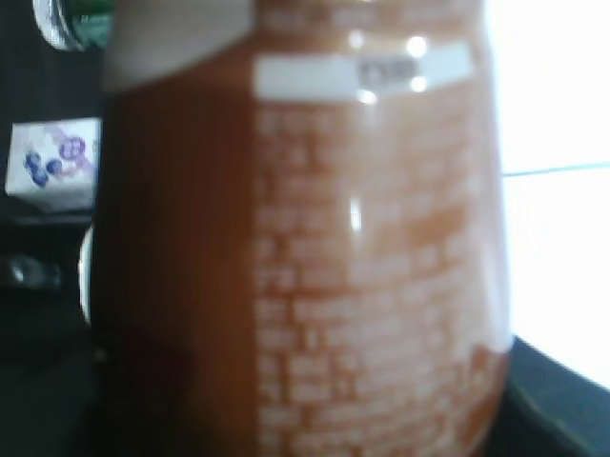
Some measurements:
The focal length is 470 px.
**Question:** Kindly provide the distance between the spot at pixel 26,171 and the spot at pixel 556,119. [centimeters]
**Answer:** 40.9 centimeters.

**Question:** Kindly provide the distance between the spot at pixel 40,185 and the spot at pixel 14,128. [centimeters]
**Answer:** 4.4 centimeters.

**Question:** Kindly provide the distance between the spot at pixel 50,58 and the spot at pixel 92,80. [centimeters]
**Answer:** 3.8 centimeters.

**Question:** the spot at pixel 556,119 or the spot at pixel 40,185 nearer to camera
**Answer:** The spot at pixel 40,185.

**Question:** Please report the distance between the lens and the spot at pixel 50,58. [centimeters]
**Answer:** 35.1 centimeters.

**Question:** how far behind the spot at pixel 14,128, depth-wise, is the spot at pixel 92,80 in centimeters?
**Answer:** 7.0 centimeters.

